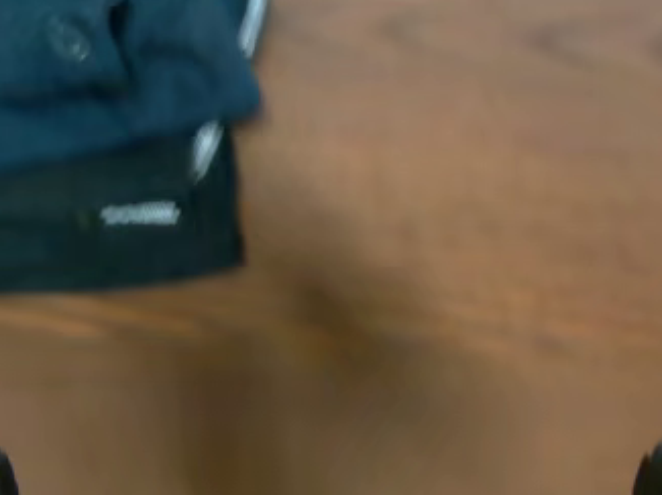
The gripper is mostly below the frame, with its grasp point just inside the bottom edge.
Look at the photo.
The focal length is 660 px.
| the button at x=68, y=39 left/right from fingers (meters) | left by 0.124 |
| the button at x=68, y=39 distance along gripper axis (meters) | 0.253 |
